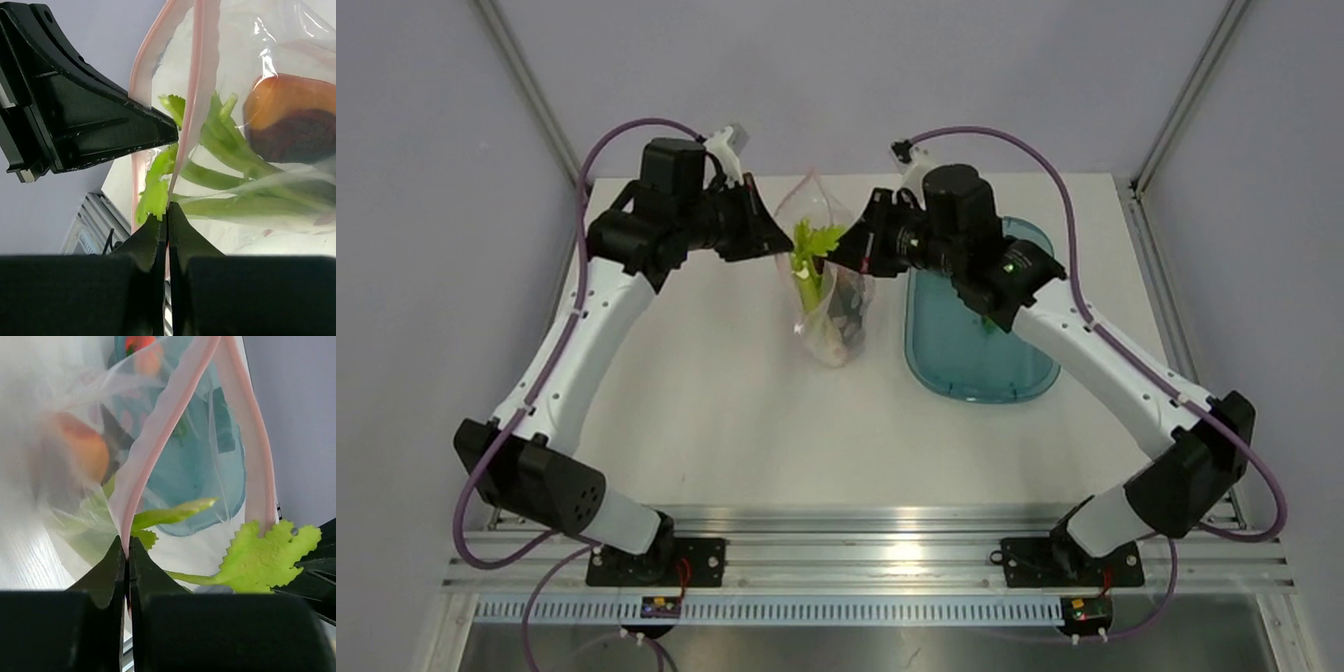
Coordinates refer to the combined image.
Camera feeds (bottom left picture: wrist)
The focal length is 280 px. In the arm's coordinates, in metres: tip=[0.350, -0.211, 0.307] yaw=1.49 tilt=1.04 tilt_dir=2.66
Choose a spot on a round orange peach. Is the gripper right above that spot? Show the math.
Round orange peach: at (82, 450)
Spot straight below the gripper: (15, 527)
Offset right in the picture ≈ 0.092 m
Offset up in the picture ≈ 0.120 m
Picture right, in the arm's axes = (cos(yaw), sin(yaw)) = (cos(1.49), sin(1.49)) = (0.081, 0.997)
Picture up, in the arm's axes = (-sin(yaw), cos(yaw)) = (-0.997, 0.081)
Move = offset right × picture right + offset up × picture up = 0.092 × (0.081, 0.997) + 0.120 × (-0.997, 0.081) = (-0.112, 0.101) m
Goal = tip + move = (0.350, -0.211) + (-0.112, 0.101) = (0.238, -0.110) m
Length of the move = √((-0.112)² + 0.101²) = 0.151 m
Lined up (within 0.02 m)? 0.151 ≥ 0.02, so no
